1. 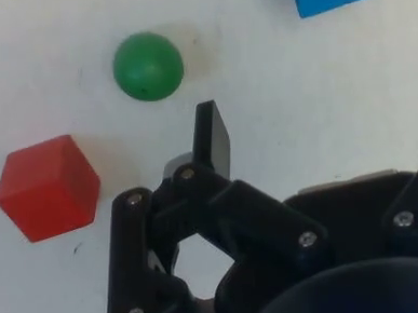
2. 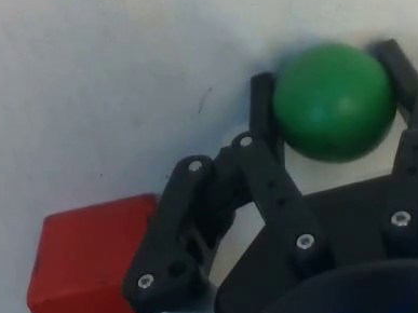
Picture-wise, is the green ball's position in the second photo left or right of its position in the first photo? right
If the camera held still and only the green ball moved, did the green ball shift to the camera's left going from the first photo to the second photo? no
